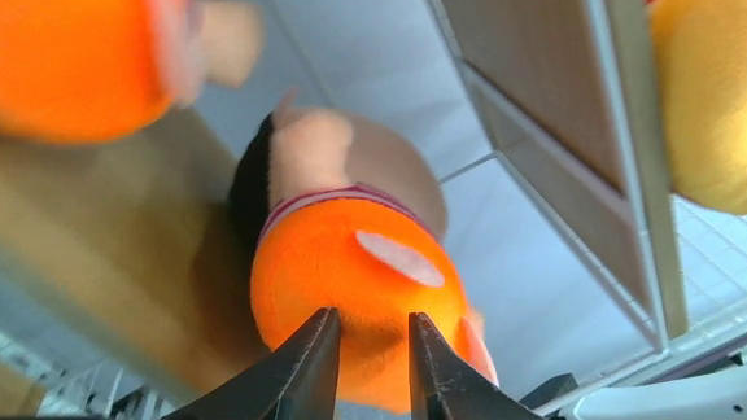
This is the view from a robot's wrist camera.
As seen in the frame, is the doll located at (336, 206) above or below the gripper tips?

The doll located at (336, 206) appears above the gripper tips in the frame.

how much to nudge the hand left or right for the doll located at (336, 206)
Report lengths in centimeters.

The TCP must translate sideways to align with the doll located at (336, 206), by 1.3 cm left.

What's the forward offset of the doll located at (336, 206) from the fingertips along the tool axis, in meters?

The along-axis distance from the fingertips to the doll located at (336, 206) works out to 0.042 m.

